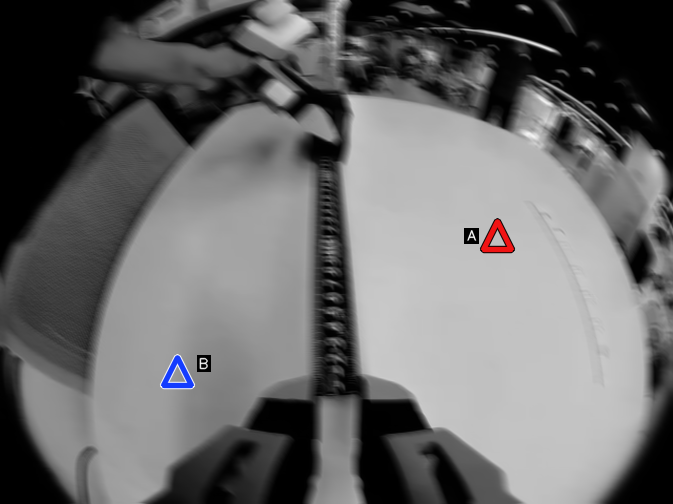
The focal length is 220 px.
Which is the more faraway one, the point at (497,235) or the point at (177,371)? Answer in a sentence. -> Comparing how far the point at (497,235) and the point at (177,371) are from the camera, the farther is the point at (497,235).
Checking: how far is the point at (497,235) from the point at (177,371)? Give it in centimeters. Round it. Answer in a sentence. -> Taking depth into account, the point at (497,235) and the point at (177,371) are 32 cm apart.
